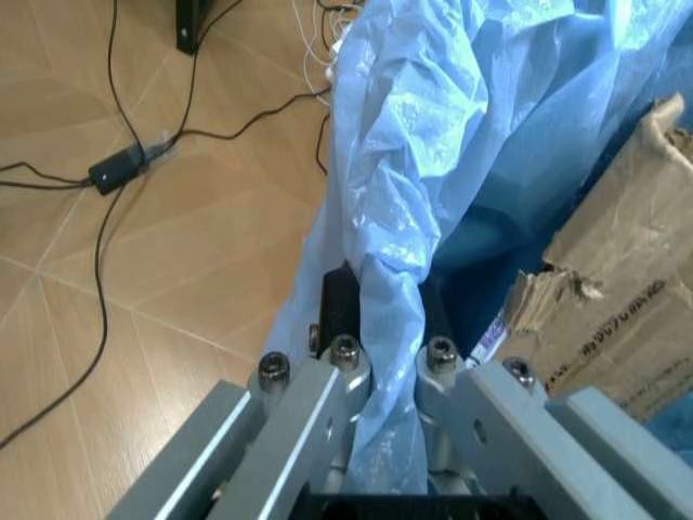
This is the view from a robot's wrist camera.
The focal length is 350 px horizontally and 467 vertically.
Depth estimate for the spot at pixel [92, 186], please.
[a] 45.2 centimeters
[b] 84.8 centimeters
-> b
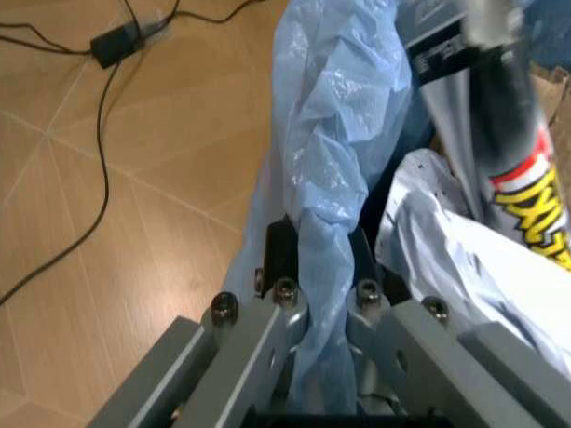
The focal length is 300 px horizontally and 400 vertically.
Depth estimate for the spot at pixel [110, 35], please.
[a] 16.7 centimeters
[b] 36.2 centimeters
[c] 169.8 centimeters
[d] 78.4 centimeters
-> d
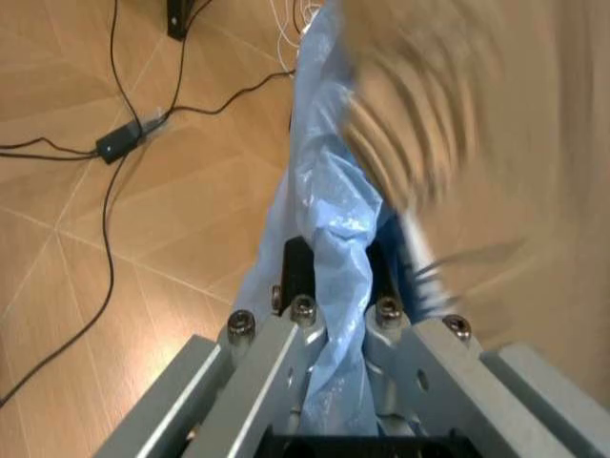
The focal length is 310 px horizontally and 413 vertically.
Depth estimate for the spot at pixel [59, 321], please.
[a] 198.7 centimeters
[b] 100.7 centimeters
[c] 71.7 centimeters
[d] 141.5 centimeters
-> c
